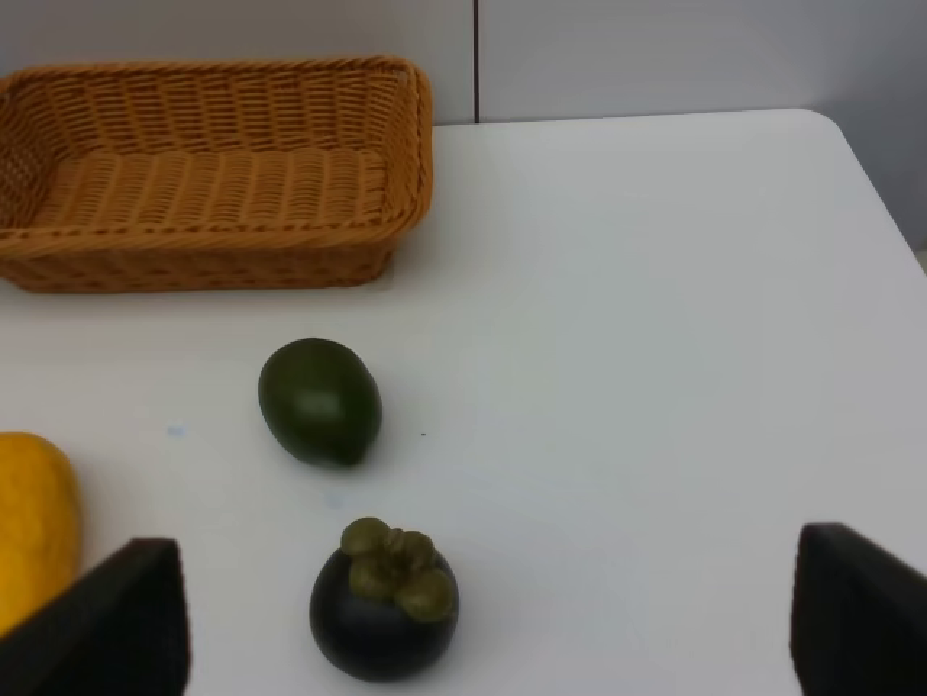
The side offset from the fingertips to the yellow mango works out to 18.3 centimeters left.
